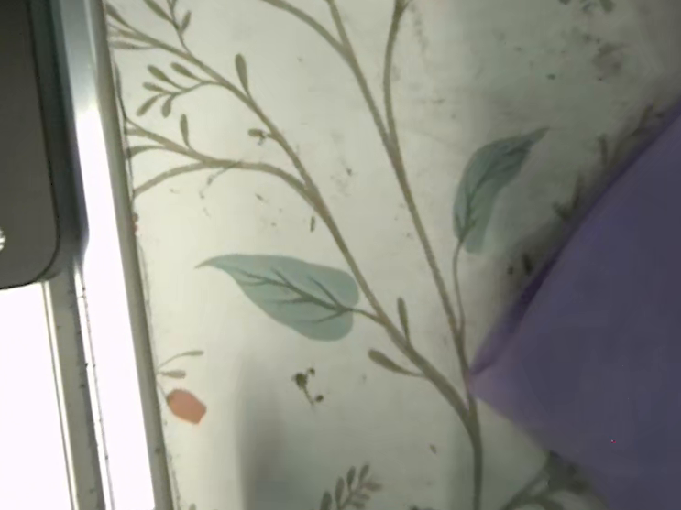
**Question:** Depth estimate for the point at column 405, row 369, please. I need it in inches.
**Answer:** It's roughly 5.3 inches from the lens.

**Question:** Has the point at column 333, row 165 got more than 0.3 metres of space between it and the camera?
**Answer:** no

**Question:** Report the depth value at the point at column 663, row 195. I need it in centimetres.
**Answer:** It's 12.9 centimetres away.

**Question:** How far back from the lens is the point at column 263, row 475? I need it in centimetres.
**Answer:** The point at column 263, row 475 sits about 13.4 centimetres away.

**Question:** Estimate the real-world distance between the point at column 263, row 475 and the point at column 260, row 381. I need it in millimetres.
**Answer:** My estimate is 19 millimetres.

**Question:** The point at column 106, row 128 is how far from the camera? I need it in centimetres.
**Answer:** That's 13.0 centimetres.

